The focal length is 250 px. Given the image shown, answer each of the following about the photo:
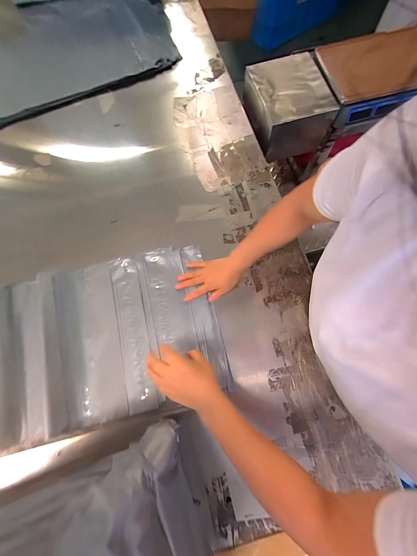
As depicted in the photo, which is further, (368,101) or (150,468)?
(368,101)

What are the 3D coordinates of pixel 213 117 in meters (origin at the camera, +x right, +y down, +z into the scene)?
(0.014, -0.497, 0.774)

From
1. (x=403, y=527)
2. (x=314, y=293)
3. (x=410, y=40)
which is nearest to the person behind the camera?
(x=403, y=527)

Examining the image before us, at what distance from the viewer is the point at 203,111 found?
771mm

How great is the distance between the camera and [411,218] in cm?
21.9

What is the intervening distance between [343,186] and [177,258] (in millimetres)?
406

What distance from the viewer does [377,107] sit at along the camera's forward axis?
72.2 centimetres

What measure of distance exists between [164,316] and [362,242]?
447 millimetres

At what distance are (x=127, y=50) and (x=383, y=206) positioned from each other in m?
1.020

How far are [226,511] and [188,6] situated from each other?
4.807 feet

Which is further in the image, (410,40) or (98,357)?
(410,40)

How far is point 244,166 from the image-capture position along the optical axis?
721 mm

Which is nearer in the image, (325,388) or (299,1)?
(325,388)

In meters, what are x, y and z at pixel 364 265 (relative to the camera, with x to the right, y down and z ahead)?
(0.170, -0.013, 0.269)

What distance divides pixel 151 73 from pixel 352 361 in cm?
99.9

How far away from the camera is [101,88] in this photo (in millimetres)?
801

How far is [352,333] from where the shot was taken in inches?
11.70

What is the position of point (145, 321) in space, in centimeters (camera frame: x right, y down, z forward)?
(-15.3, 10.5, 58.9)

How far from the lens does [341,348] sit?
1.016ft

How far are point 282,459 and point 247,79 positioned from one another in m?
0.988

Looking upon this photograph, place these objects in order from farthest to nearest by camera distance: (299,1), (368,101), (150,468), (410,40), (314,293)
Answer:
(299,1) > (410,40) > (368,101) > (314,293) > (150,468)

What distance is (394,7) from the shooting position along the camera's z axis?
1.452 m

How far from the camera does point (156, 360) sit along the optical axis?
42.3cm
